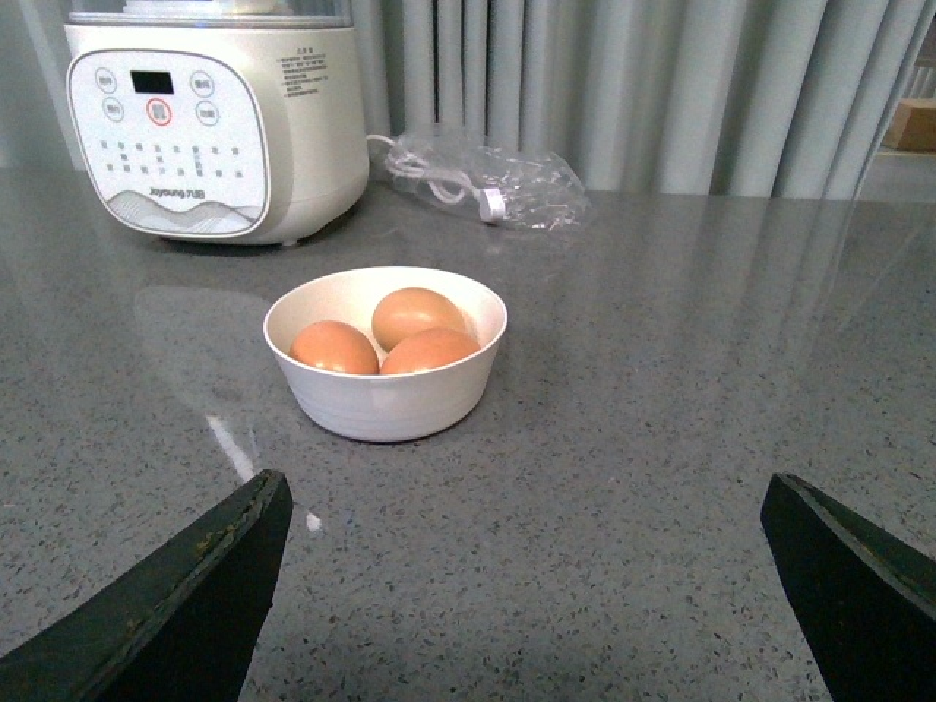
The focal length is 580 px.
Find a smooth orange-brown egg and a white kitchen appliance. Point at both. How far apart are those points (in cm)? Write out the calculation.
Smooth orange-brown egg: pixel (329, 344), depth ≈ 26.9 cm
White kitchen appliance: pixel (220, 110), depth ≈ 40.4 cm
Offset across the image ≈ 20.0 cm
Depth offset = 40.4 - 26.9 = 13.5 cm
Distance = √(offset across the image² + depth offset²) = √(20.0² + 13.5²) = 24.1 cm
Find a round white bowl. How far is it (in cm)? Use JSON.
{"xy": [369, 408], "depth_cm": 25.3}
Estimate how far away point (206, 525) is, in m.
0.08
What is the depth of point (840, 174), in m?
0.66
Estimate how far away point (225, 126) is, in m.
0.41
